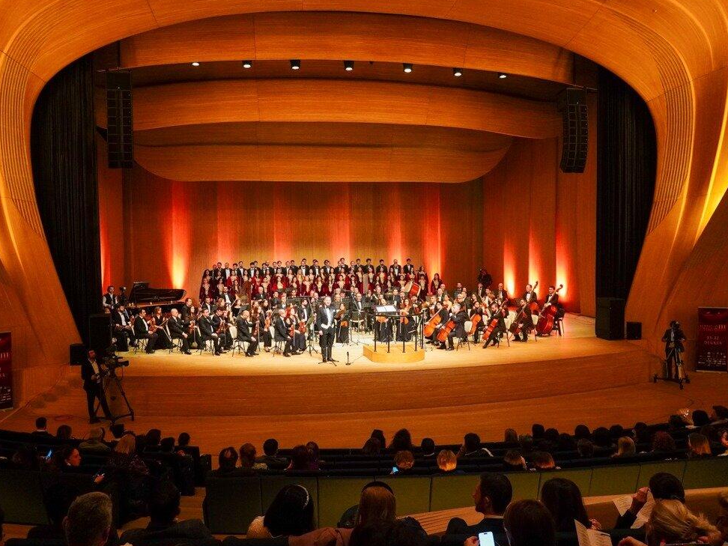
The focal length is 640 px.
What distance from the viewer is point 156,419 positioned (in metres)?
8.83

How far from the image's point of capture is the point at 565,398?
9.94 m

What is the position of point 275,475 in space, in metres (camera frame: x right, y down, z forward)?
(-0.53, 1.23, 3.87)

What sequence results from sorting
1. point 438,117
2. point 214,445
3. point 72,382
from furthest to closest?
point 438,117 > point 72,382 > point 214,445

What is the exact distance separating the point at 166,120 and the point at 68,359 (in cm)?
539

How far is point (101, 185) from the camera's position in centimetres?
1611

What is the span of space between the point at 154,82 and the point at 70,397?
24.7ft

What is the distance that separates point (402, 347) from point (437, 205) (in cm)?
1030

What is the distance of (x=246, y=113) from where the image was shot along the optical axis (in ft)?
42.4

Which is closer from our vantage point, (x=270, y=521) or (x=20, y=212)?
(x=270, y=521)

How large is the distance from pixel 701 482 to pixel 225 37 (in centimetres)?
966

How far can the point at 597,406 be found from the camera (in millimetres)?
9480

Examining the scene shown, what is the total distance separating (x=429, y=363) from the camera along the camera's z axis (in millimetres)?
9984

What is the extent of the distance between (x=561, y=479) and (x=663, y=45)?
10268 mm

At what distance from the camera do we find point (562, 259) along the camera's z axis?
16204 millimetres

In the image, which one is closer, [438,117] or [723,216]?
[723,216]

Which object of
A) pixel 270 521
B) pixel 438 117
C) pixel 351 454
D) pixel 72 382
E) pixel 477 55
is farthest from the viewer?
pixel 438 117

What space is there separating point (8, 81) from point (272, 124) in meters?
7.15

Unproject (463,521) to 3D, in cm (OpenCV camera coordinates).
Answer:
(43, 108, 283)

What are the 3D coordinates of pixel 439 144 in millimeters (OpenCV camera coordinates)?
(1944, -3319, 16683)

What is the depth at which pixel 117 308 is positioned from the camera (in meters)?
11.5

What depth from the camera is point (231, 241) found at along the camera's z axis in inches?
741

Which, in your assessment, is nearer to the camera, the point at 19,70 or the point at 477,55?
the point at 19,70
